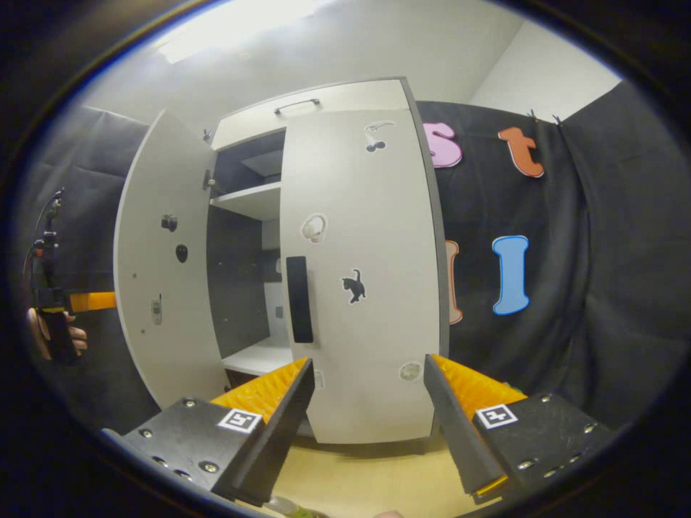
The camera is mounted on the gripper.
* **closest between the spot at pixel (414,231) and the spot at pixel (551,217):** The spot at pixel (414,231).
* **farther from lens, the spot at pixel (519,279) or the spot at pixel (199,394):** The spot at pixel (519,279).
* **farther item, the spot at pixel (224,147) vs the spot at pixel (497,195):** The spot at pixel (497,195).
* **the spot at pixel (402,351) z distance from camera:** 34 centimeters.
* **the spot at pixel (224,147) ↔ the spot at pixel (551,217) distance:** 109 centimeters.
* **point-to-point distance the spot at pixel (519,279)–the spot at pixel (497,195):** 35 centimeters.
* **range the spot at pixel (414,231) to the spot at pixel (199,394):** 57 centimeters.
